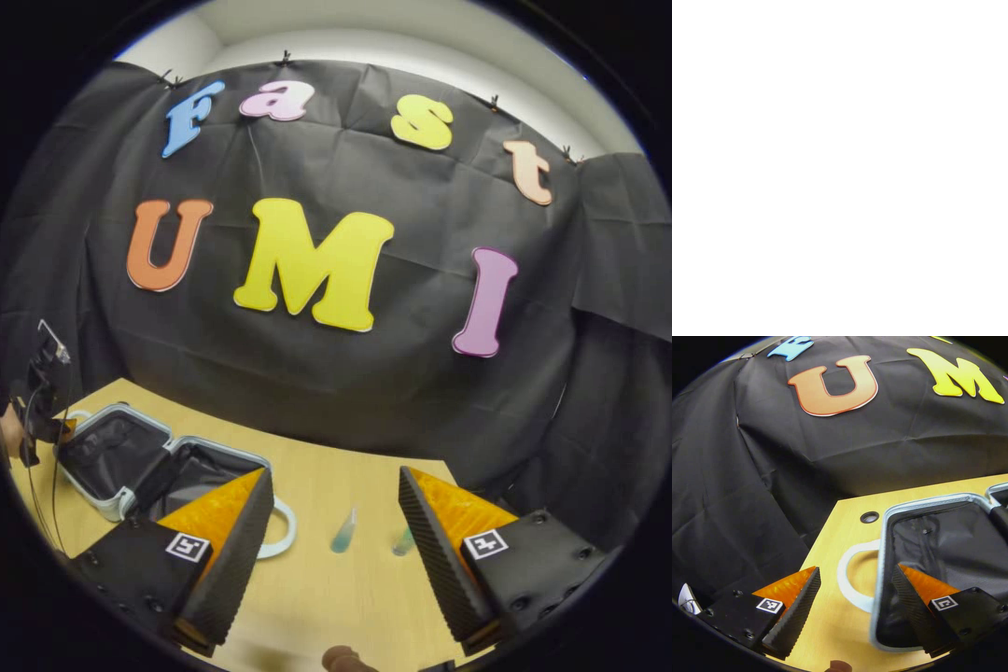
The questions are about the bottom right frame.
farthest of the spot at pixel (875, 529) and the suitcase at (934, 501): the spot at pixel (875, 529)
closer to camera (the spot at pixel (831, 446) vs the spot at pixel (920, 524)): the spot at pixel (920, 524)
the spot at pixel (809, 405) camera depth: 14.6 in
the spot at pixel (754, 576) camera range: 18.8 in
